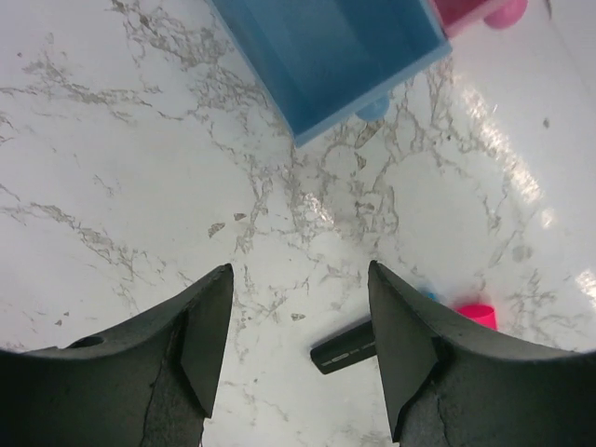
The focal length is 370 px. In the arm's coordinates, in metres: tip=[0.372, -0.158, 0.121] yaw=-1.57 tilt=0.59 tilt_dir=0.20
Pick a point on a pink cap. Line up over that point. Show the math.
Pink cap: at (479, 312)
Where the gripper would land: (321, 205)
Offset right in the picture ≈ 0.111 m
Offset up in the picture ≈ -0.072 m
Picture right, in the arm's axes = (cos(yaw), sin(yaw)) = (cos(-1.57), sin(-1.57)) = (0.001, -1.000)
Picture up, in the arm's axes = (-sin(yaw), cos(yaw)) = (1.000, 0.001)
Move = offset right × picture right + offset up × picture up = 0.111 × (0.001, -1.000) + (-0.072) × (1.000, 0.001) = (-0.072, -0.111) m
New position = tip + move = (0.372, -0.158) + (-0.072, -0.111) = (0.300, -0.269) m
Distance to move = √((-0.072)² + (-0.111)²) = 0.132 m
Already lined up (within 0.02 m)? 0.132 ≥ 0.02, so no
